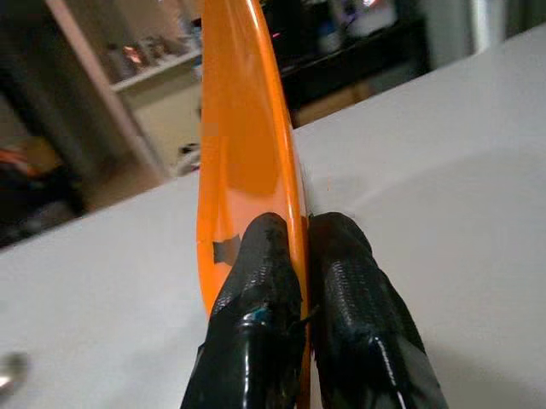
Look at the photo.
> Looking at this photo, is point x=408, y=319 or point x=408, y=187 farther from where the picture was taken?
point x=408, y=187
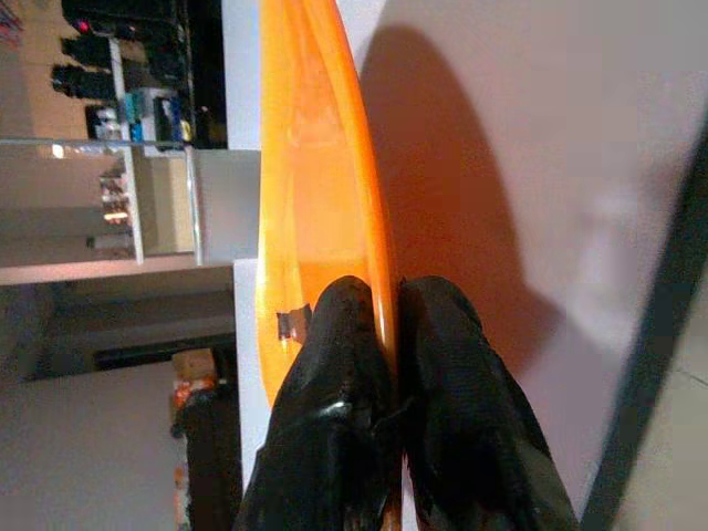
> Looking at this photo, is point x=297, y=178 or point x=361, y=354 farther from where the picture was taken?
point x=297, y=178
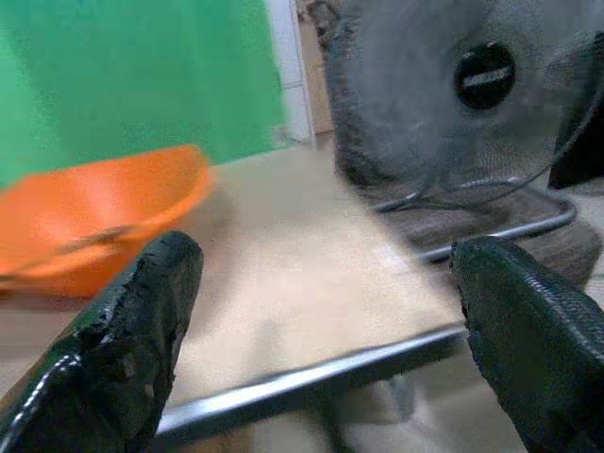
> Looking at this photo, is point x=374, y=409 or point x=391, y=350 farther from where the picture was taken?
point x=374, y=409
